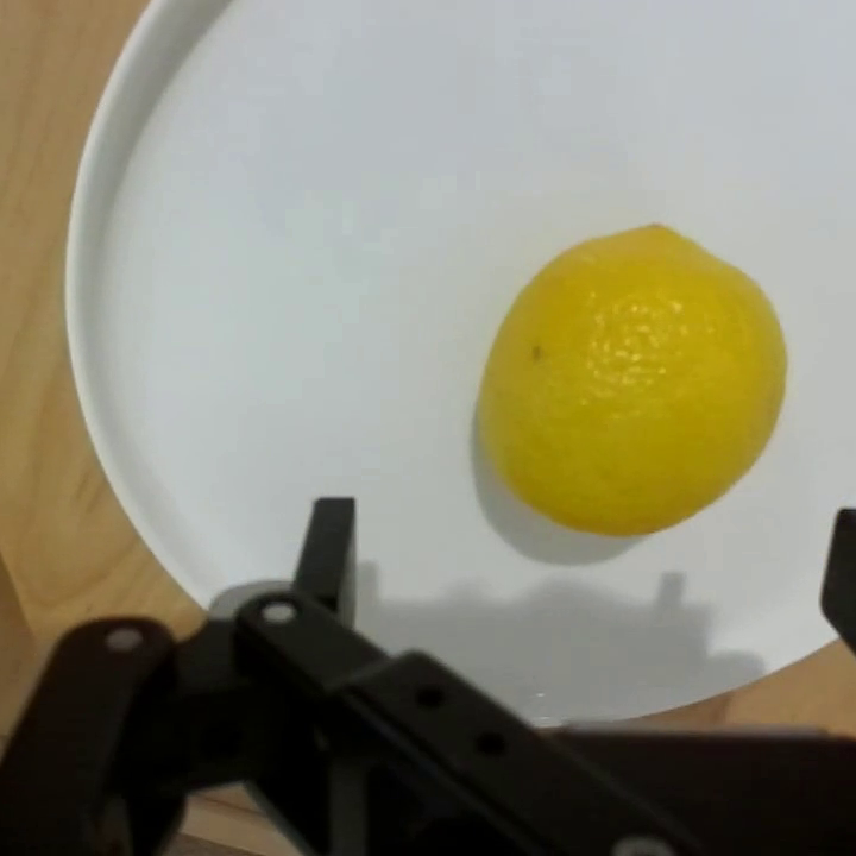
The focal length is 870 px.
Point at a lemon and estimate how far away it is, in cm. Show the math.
Position in the image: (634, 381)
Edges: (549, 519), (712, 255)
Apparent span = sqrt((712 - 549)**2 + (519 - 255)**2) = 310 px
Actual span ~ 7.0 cm
Depth = focal length * actual span / apparent span = 870 * 7.0 / 310 = 19.6 cm
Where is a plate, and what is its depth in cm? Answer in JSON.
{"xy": [318, 284], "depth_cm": 21.7}
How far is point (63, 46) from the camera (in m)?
0.19
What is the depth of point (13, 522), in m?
0.25
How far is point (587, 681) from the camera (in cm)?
28.3
